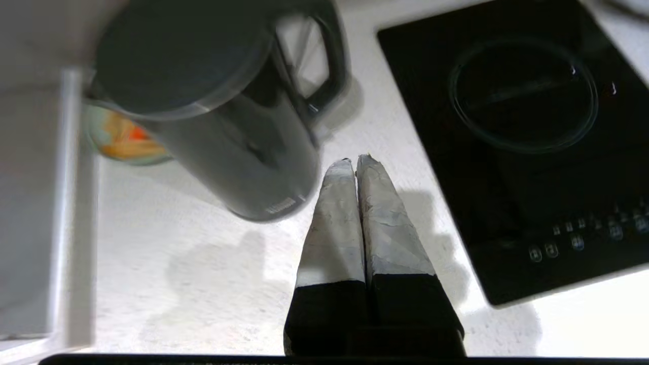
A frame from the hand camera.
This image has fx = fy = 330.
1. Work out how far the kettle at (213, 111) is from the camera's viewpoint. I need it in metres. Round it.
Looks like 0.22m.
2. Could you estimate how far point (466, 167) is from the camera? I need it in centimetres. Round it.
It's 42cm away.
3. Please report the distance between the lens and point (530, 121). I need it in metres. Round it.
Estimated at 0.44m.
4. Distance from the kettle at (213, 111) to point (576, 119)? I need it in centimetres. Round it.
I'd say 46cm.
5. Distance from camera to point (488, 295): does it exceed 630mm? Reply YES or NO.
NO
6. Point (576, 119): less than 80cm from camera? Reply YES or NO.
YES
